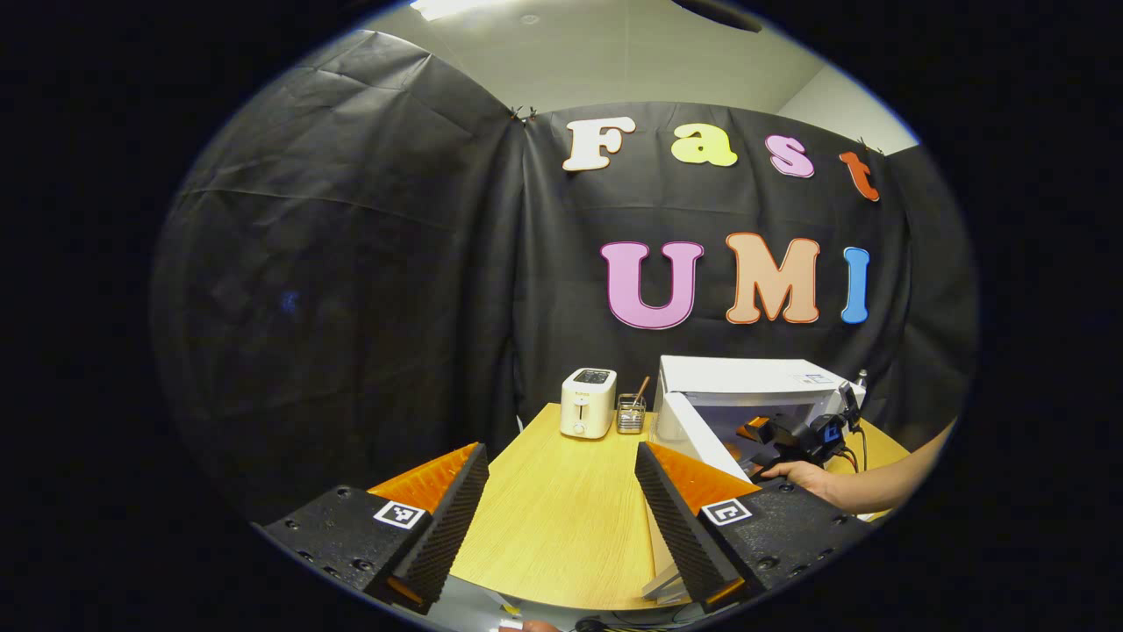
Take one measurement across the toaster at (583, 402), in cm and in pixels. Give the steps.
Real span ~ 12.7 cm
Edges: (560, 401), (614, 405)
Span in the image = sqrt((614 - 560)**2 + (405 - 401)**2) = 54 px
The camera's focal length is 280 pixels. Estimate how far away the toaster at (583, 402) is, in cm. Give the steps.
Distance = focal length * real span / span in the image = 280 * 12.7 / 54 = 65.9 cm
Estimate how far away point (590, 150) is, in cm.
81.2
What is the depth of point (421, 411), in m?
0.55
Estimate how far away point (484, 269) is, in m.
0.78
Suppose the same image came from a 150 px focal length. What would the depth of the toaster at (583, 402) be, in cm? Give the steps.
Distance = focal length * real span / span in the image = 150 * 12.7 / 54 = 35.3 cm
